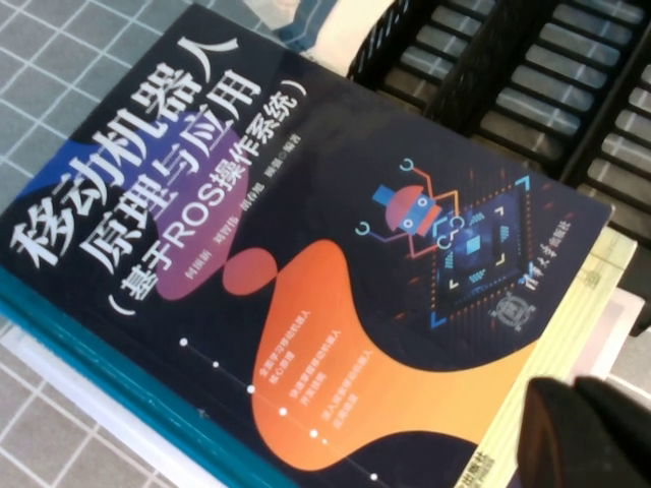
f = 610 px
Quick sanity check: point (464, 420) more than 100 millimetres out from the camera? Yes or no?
yes
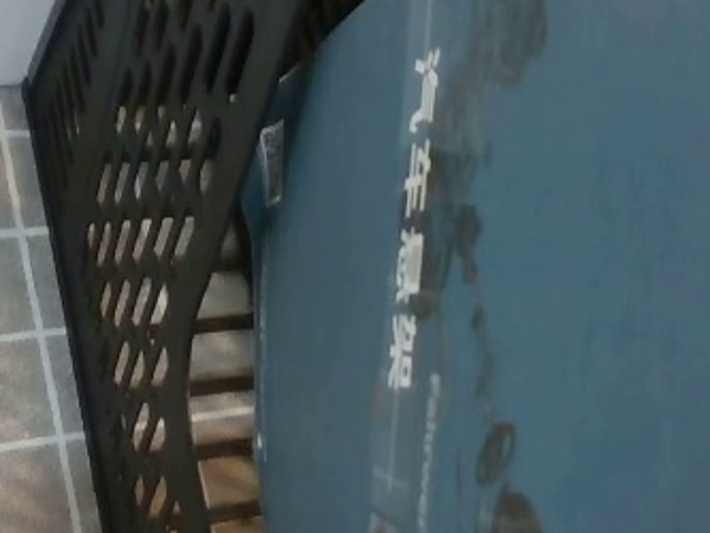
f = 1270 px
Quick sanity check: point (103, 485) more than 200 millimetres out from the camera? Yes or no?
yes
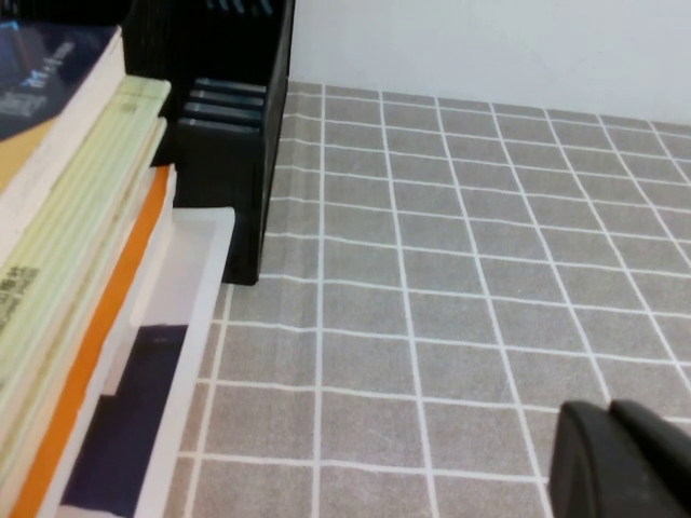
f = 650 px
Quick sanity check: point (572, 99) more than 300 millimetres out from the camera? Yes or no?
yes
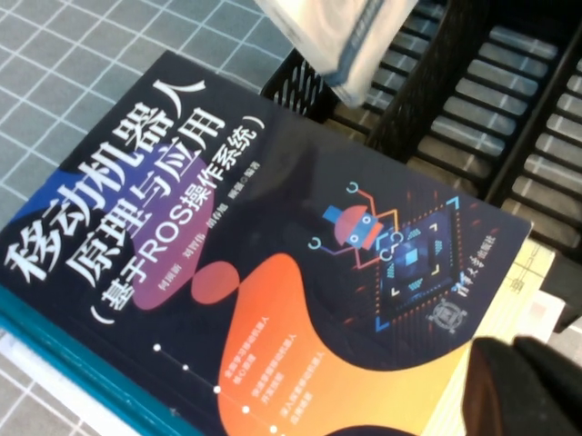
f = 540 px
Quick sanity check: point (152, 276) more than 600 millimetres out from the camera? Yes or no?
no
